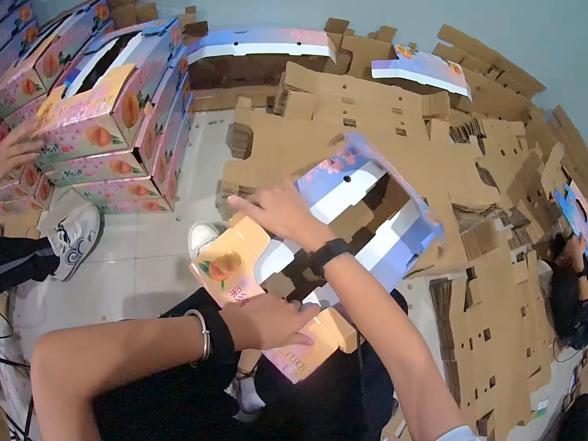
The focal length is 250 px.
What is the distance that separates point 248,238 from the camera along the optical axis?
0.373 metres

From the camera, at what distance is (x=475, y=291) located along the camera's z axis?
60.3 cm

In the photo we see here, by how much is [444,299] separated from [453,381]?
254 mm

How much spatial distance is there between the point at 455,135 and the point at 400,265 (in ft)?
2.865

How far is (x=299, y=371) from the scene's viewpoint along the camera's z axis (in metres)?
0.337

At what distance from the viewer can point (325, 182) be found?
44.2 cm

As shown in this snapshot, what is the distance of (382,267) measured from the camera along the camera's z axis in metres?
0.424

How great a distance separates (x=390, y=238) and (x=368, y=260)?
5.9 cm

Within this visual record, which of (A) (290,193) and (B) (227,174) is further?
(B) (227,174)

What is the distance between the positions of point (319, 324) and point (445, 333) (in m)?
0.460

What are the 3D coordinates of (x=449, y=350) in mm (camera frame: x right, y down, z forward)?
(423, 361, 533)

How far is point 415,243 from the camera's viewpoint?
429 mm

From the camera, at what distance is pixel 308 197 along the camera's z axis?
0.428 meters

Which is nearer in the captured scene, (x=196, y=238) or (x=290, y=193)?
(x=290, y=193)

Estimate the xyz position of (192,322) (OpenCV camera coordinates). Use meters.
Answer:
(-0.101, 0.098, 0.219)

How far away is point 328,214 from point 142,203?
0.472m

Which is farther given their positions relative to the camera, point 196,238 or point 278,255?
point 196,238

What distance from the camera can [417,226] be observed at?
0.436 m

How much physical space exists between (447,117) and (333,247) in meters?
0.698

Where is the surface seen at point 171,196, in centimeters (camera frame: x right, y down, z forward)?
(-32.5, -6.4, 61.0)

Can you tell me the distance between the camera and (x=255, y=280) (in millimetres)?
365
